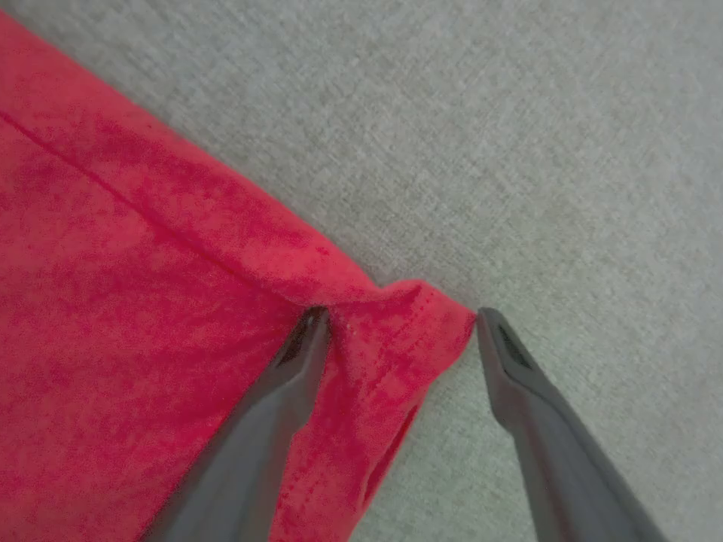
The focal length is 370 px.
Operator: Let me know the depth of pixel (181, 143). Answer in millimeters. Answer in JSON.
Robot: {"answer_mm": 77}
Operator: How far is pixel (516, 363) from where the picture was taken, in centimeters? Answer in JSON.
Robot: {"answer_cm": 7.9}
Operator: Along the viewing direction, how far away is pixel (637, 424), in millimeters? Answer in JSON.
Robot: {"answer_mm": 125}
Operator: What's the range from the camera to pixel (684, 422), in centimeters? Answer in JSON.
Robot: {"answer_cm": 13.3}
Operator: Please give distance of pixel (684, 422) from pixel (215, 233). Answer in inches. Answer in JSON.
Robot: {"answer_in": 7.2}
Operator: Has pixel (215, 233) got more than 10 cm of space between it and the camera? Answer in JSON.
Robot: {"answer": false}
